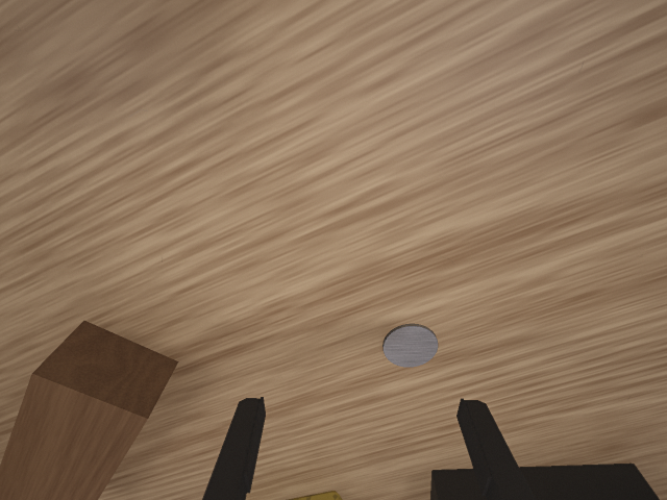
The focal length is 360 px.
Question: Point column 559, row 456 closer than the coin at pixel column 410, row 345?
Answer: No

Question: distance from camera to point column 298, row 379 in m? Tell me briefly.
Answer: That's 0.170 m.

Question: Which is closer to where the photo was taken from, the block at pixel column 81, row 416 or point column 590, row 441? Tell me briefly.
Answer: The block at pixel column 81, row 416 is the nearer one.

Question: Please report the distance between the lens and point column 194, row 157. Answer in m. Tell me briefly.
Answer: The camera is 0.122 m from point column 194, row 157.

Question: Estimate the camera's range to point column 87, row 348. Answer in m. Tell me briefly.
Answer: 0.147 m from the camera.

